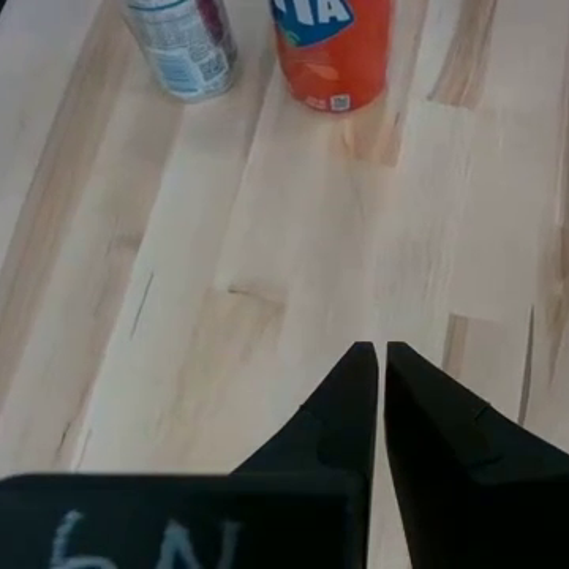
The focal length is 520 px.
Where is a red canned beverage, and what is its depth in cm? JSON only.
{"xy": [332, 32], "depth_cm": 23.9}
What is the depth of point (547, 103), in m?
0.312
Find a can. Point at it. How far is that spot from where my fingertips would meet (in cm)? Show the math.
Where the fingertips would meet: at (387, 368), depth ≈ 10.9 cm
Can: at (180, 30), depth ≈ 25.8 cm
Forward = object depth - fingertip depth = 25.8 - 10.9 = 14.9 cm
Right of the fingertips ≈ -9.0 cm
Down from the fingertips ≈ -14.5 cm
Straight-line distance = √(forward² + right² + down²) = √(14.9² + (-9.0)² + (-14.5)²) = 22.7 cm
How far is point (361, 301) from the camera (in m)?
0.281
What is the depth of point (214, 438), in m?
0.264
